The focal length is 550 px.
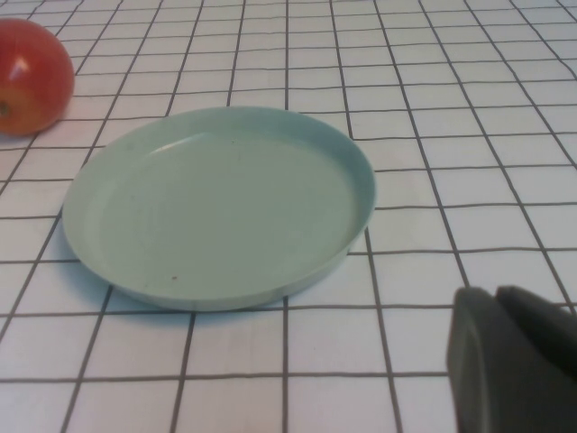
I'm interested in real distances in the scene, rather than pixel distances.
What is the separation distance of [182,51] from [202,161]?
0.232 meters

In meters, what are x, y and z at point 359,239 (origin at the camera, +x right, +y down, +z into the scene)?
(0.044, 0.007, 0.332)

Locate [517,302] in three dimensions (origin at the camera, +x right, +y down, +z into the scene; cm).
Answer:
(4.5, 1.4, 10.7)

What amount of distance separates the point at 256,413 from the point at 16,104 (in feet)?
0.993

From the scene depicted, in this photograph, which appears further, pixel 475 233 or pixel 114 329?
pixel 475 233

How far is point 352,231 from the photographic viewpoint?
0.323 meters

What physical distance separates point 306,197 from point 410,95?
17.5 centimetres

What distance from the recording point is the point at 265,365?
0.868 ft

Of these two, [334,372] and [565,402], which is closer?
[565,402]

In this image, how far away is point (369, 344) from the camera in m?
0.271

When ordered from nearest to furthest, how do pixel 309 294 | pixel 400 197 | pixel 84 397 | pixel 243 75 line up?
pixel 84 397
pixel 309 294
pixel 400 197
pixel 243 75

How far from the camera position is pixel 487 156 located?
0.392 metres

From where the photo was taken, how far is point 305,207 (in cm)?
34.7

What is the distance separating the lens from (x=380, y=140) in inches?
16.37

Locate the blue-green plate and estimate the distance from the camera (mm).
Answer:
(215, 203), 356 mm

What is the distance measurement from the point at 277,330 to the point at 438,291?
0.090m

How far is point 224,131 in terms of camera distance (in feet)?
1.337

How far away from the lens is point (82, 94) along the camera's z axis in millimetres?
505
